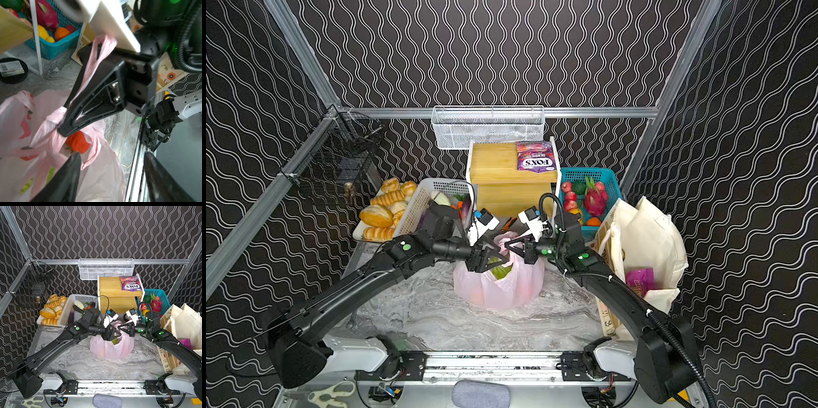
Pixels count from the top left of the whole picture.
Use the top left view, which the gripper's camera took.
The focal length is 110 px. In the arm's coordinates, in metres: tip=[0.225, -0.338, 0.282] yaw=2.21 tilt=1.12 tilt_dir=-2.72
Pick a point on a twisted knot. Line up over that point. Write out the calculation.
Twisted knot: pixel (59, 117)
Going straight down, the gripper lands at: (69, 173)
Offset right in the picture ~ -0.048 m
Offset up in the picture ~ 0.033 m
Picture right, in the arm's axes = (cos(yaw), sin(yaw)) = (cos(2.21), sin(2.21)) = (-0.597, 0.803)
Picture up, in the arm's axes = (-sin(yaw), cos(yaw)) = (-0.803, -0.597)
Move = offset right * picture right + offset up * picture up = -0.048 * (-0.597, 0.803) + 0.033 * (-0.803, -0.597) = (0.002, -0.058) m
Goal = tip + move = (0.225, -0.338) + (0.002, -0.058) = (0.227, -0.396) m
Distance to move = sqrt(0.002**2 + (-0.058)**2) = 0.058 m
Lined up to begin with (within 0.02 m)? 0.058 >= 0.02, so no
